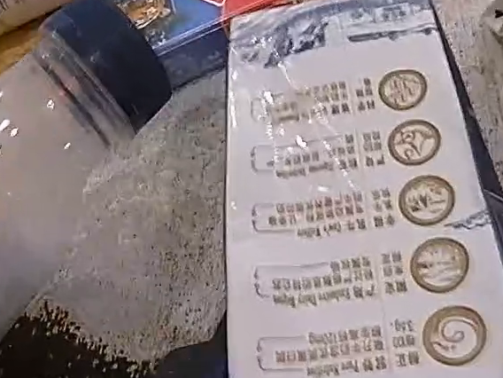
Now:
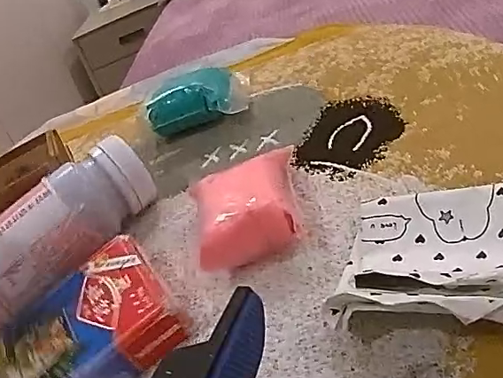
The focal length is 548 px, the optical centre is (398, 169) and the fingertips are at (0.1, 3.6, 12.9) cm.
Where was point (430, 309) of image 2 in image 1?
out of view
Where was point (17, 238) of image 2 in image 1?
out of view
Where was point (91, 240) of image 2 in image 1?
out of view
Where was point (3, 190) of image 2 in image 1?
out of view
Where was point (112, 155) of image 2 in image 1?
out of view
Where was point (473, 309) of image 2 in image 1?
out of view
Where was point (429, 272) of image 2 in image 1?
out of view
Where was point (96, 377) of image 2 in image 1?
[191, 47]
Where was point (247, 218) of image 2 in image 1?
out of view
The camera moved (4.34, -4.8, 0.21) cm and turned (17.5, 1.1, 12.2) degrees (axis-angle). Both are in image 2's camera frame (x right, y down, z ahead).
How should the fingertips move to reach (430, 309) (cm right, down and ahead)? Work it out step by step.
Same point in image 1: out of view, so can't triangulate
Depth by eye ≈ 16.3 cm
Right of the camera = (x - centre x) · depth / focal length = (430 - 398) · 16.3 / 548 = 1.0 cm
Down from the camera = (y - centre y) · depth / focal length = (309 - 169) · 16.3 / 548 = 4.2 cm
Offset = (right, down, depth) - fingertips = (1.0, 4.2, 16.3) - (0.1, 3.6, 12.9) = (0.9, 0.6, 3.4) cm
Between the fingers? no
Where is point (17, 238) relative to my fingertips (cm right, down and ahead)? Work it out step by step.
Same point in image 1: out of view, so can't triangulate
Depth by eye ≈ 20.4 cm
Right of the camera ≈ -17.4 cm
Down from the camera ≈ 3.1 cm
Offset = (right, down, depth) - fingertips = (-17.4, 3.1, 20.4) - (0.1, 3.6, 12.9) = (-17.5, -0.5, 7.5) cm
Between the fingers? no
